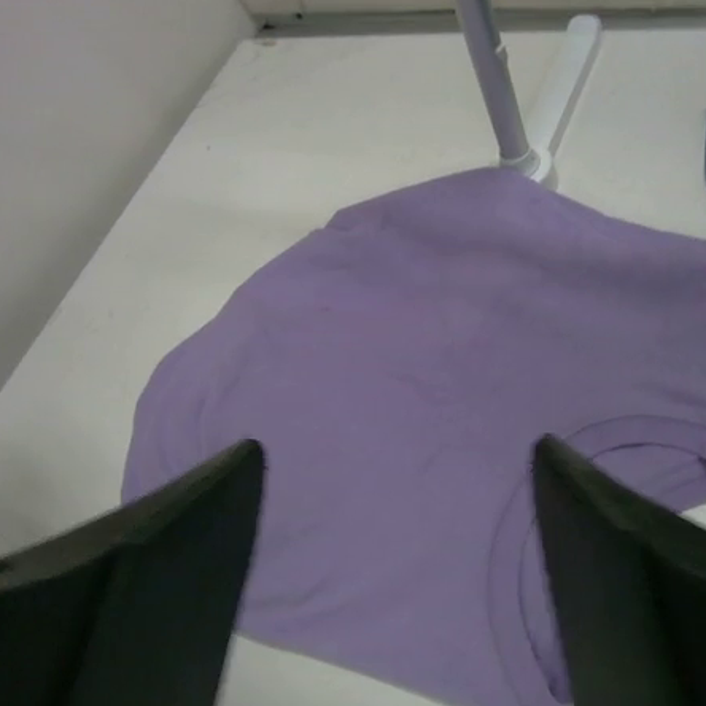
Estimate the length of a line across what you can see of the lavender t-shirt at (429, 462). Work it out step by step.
Physical size ~ 38.9 cm
Opposite edges: (356, 667), (531, 181)
Size in pixels = sqrt((531 - 356)**2 + (667 - 181)**2) = 517 px
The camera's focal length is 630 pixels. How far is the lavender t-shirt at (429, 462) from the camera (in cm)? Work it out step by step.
Depth = focal length * physical size / size in pixels = 630 * 38.9 / 517 = 47.4 cm
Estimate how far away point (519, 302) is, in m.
0.482
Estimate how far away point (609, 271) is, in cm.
46.1
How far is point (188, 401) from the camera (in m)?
0.560
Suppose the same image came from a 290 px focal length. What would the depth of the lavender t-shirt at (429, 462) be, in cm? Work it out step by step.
Depth = focal length * physical size / size in pixels = 290 * 38.9 / 517 = 21.8 cm
